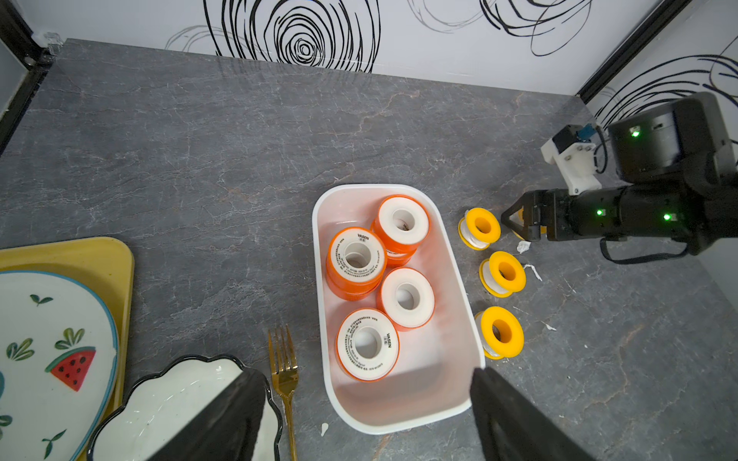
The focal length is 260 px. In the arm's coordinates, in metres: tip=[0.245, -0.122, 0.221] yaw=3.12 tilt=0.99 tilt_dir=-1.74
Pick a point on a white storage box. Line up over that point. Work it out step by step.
White storage box: at (403, 395)
Where the gripper would land: (327, 383)
Gap right in the picture: about 0.090 m
Gap up in the picture: about -0.010 m
Picture right, in the arm's axes = (cos(yaw), sin(yaw)) = (cos(3.12), sin(3.12)) = (-1.000, 0.022)
Picture up, in the arm's axes = (-sin(yaw), cos(yaw)) = (-0.022, -1.000)
Move = gap right * picture right + gap up * picture up = 0.090 * (-1.000, 0.022) + (-0.010) * (-0.022, -1.000) = (-0.090, 0.012) m
New position = tip + move = (0.245, -0.122) + (-0.090, 0.012) = (0.155, -0.110) m
Distance to move = sqrt((-0.090)^2 + 0.012^2) = 0.091 m
Lined up already (within 0.02 m)? 0.091 >= 0.02, so no
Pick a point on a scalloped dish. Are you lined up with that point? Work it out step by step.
Scalloped dish: at (167, 398)
Where the gripper would land: (327, 383)
Gap right in the picture: about -0.143 m
Gap up in the picture: about -0.011 m
Picture right, in the arm's axes = (cos(yaw), sin(yaw)) = (cos(3.12), sin(3.12)) = (-1.000, 0.022)
Picture up, in the arm's axes = (-sin(yaw), cos(yaw)) = (-0.022, -1.000)
Move = gap right * picture right + gap up * picture up = -0.143 * (-1.000, 0.022) + (-0.011) * (-0.022, -1.000) = (0.143, 0.008) m
New position = tip + move = (0.245, -0.122) + (0.143, 0.008) = (0.388, -0.114) m
Distance to move = sqrt(0.143^2 + 0.008^2) = 0.143 m
Lined up (within 0.02 m)? 0.143 >= 0.02, so no
